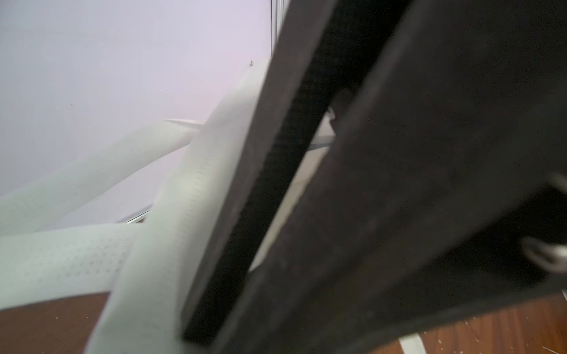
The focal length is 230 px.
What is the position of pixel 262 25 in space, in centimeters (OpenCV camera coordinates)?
(-5.3, -36.7, 60.9)

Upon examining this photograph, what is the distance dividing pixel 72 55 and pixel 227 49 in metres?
0.288

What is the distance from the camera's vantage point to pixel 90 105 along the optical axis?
36.8 cm

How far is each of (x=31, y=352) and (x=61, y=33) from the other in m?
0.370

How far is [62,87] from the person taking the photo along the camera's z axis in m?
0.337

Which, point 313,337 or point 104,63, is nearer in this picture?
point 313,337

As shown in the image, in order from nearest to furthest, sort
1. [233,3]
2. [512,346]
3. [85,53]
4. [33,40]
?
[512,346] → [33,40] → [85,53] → [233,3]

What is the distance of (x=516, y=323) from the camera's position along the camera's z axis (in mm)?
280

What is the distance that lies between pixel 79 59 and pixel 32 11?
0.188ft

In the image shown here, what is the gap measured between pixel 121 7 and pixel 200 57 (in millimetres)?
146

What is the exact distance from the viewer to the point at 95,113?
14.76 inches

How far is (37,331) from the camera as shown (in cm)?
27.1

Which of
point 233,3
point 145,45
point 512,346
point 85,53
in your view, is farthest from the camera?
point 233,3

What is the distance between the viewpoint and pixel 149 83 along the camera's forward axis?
1.403 feet

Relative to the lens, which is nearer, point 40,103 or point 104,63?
point 40,103

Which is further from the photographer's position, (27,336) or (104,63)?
(104,63)

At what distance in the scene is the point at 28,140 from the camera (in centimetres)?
32.2

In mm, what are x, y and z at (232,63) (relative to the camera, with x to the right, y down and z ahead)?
(-122, -256, 567)

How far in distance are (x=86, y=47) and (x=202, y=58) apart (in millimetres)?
199

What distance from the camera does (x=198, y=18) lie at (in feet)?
1.533

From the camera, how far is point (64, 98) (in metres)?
0.342

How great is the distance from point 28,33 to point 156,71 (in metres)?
0.155

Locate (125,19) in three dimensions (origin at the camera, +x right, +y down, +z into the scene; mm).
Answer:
(-245, -229, 376)
